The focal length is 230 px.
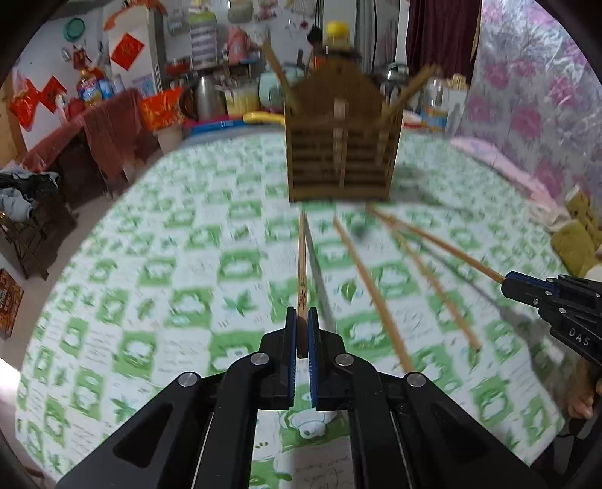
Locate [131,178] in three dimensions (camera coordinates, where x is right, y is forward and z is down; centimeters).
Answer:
(-144.0, 148.4, -65.8)

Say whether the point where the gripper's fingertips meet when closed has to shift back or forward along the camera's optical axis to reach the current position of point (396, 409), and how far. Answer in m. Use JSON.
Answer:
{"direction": "back", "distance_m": 0.071}

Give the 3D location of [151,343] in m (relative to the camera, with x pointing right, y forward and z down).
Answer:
(-0.123, 0.150, 0.071)

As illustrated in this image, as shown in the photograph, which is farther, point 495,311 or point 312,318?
point 495,311

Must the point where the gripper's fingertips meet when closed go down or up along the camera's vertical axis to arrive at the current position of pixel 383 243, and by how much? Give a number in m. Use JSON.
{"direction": "up", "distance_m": 0.049}

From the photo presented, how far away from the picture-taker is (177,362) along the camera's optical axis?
143 millimetres

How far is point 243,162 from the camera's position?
0.421 metres

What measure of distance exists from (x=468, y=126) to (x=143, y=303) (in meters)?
1.020

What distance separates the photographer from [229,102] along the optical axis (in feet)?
2.713

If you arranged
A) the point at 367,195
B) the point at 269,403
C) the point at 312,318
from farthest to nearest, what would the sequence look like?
the point at 367,195 → the point at 312,318 → the point at 269,403

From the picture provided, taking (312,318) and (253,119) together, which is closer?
(312,318)

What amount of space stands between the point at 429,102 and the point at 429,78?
0.675 meters

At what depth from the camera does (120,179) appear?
1388mm

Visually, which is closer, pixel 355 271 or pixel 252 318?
pixel 252 318

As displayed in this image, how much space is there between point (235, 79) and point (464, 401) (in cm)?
237.8

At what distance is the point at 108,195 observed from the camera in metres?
1.277

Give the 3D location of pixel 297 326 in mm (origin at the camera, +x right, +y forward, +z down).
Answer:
(-3, 106, 33)

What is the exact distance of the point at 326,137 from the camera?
0.249 meters

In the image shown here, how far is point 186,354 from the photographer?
0.148 metres

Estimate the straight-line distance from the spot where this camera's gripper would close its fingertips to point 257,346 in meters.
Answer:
0.054

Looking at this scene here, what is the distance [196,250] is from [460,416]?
25.5 cm

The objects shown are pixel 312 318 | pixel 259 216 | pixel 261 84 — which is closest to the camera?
pixel 312 318

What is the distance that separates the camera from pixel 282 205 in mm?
299

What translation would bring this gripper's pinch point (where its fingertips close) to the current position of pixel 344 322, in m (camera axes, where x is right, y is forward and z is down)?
(0.034, 0.045, 0.017)

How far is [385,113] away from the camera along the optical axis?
23.2cm

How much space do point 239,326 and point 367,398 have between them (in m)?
0.131
